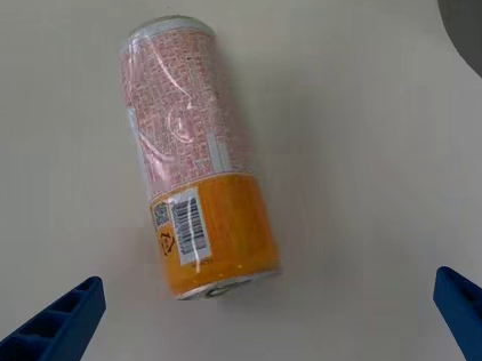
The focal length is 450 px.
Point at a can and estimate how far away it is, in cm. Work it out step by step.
Pixel: (198, 160)
Edges: (144, 168), (247, 141)
Size in the image = sqrt((247 - 144)**2 + (168 - 141)**2) = 106 px
Actual size ~ 4.9 cm
Depth = focal length * actual size / size in the image = 450 * 4.9 / 106 = 20.8 cm
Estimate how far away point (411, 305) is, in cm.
23.1
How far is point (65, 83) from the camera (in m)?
0.26
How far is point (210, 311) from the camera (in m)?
0.23
